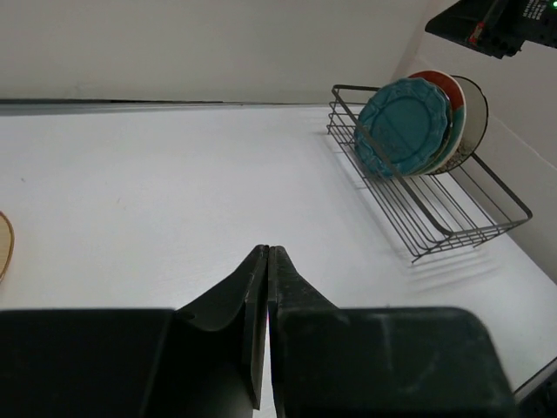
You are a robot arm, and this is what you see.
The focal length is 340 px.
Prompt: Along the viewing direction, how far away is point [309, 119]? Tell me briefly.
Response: Estimated at 81.9 cm.

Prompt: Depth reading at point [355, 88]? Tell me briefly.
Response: It's 76.3 cm away.

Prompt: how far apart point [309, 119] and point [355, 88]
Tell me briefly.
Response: Looks like 12.7 cm.

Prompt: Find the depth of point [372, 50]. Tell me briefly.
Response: Looks like 87.2 cm.

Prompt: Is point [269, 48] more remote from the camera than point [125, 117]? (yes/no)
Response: yes

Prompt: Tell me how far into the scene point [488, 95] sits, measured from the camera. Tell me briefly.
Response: 79.6 cm from the camera.

